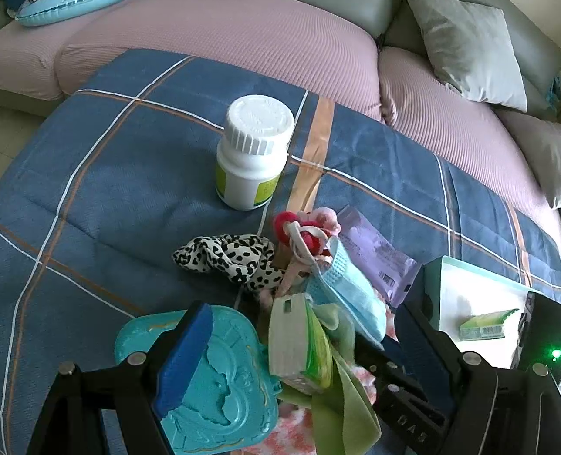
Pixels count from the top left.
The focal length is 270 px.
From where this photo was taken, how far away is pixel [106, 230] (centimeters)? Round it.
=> 20 cm
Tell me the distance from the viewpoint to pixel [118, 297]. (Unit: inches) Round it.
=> 7 in
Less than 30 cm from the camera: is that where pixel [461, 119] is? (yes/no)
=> no
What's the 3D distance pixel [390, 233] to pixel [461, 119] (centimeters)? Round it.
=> 44 cm
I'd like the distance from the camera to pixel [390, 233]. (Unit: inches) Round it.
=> 11 in
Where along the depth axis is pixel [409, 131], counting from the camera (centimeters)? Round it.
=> 43 cm
